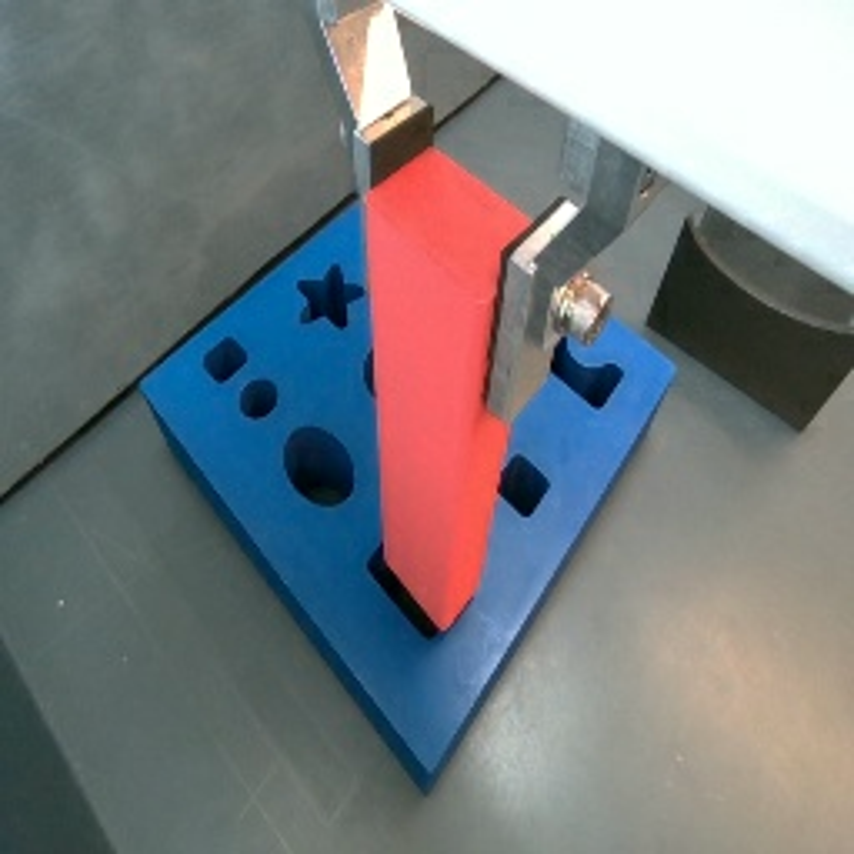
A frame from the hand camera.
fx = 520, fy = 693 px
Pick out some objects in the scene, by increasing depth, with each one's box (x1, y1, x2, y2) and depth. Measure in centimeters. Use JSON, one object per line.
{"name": "blue shape sorter board", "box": [143, 203, 674, 791], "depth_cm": 32.4}
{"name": "black curved block", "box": [647, 220, 854, 430], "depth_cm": 34.5}

